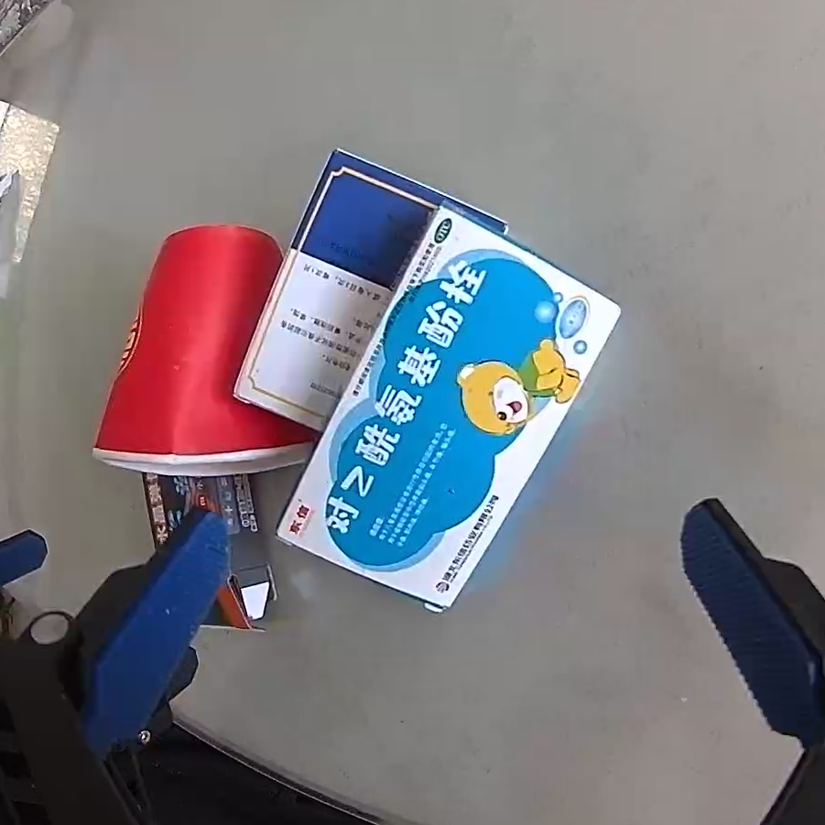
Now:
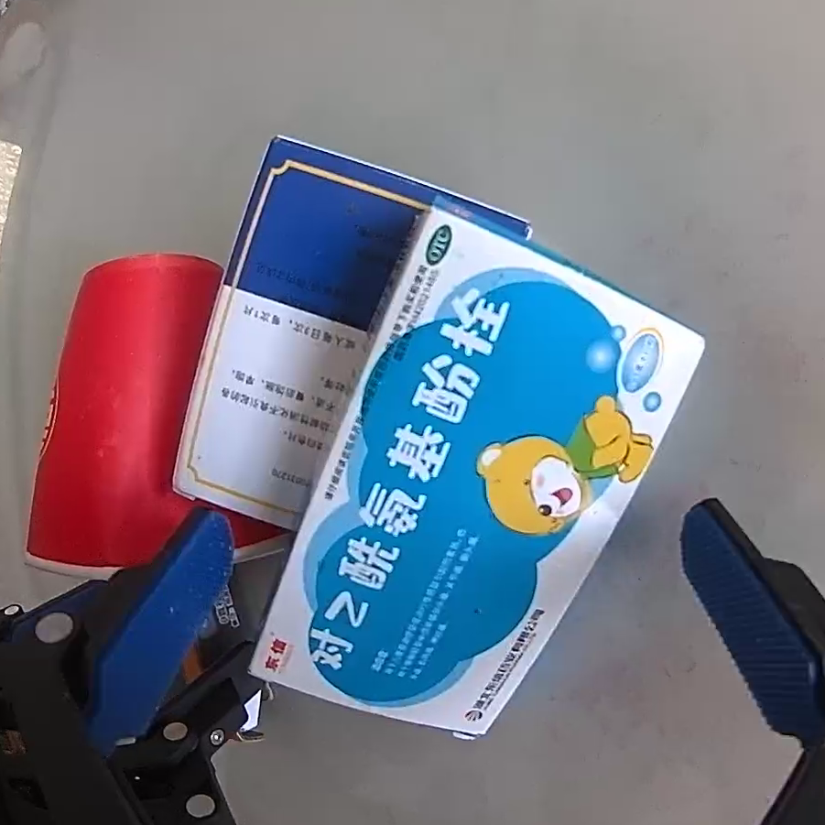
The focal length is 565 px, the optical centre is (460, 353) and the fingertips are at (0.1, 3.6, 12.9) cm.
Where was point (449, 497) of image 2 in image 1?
[437, 399]
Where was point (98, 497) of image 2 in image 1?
[170, 400]
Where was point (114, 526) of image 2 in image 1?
[182, 423]
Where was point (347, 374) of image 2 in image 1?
[373, 317]
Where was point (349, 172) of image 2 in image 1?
[385, 179]
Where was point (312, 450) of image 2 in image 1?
[342, 370]
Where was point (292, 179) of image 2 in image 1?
[345, 180]
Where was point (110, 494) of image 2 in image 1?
[180, 399]
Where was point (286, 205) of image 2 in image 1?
[340, 198]
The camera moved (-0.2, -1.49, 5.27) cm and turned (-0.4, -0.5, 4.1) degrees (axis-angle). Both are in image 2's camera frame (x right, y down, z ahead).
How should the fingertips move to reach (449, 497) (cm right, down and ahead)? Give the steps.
Same point in image 1: (437, 399)
Lens distortion: small
Without the rotation = (437, 399) rotated by (0.4, 0.5, -4.1) degrees = (445, 396)
Shift in y = 396 - 497 = -101 px
Pixels from centre = 396 - 353 = 43 px
Depth = (focal length × move down - pixels from centre × move ahead) / shift = (565 × (-1.49) - 43 × 5.27) / (-101) = (-841.85 - 226.61) / (-101) = -1068.46 / (-101) = 10.6 cm
Right of the camera = (x - centre x) × depth / focal length = (449 - 460) × 10.6 / 565 = -0.2 cm
Down from the camera = (y - centre y) × depth / focal length = (497 - 353) × 10.6 / 565 = 2.7 cm
From the fingertips = (right, down, depth) - fingertips = (-0.2, 2.7, 10.6) - (0.1, 3.6, 12.9) = (-0.3, -0.9, -2.3) cm
Would the fingertips close on that exact spot? maybe
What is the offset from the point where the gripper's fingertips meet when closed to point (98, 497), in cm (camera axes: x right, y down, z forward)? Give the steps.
Same point in image 1: (170, 400)
Lens distortion: too large to triangulate
Depth by eye ≈ 11.8 cm
Right of the camera ≈ -9.2 cm
Down from the camera ≈ 3.7 cm
From the fingertips = (right, down, depth) - fingertips = (-9.2, 3.7, 11.8) - (0.1, 3.6, 12.9) = (-9.3, 0.1, -1.1) cm
Would the fingertips close on that exact spot? no
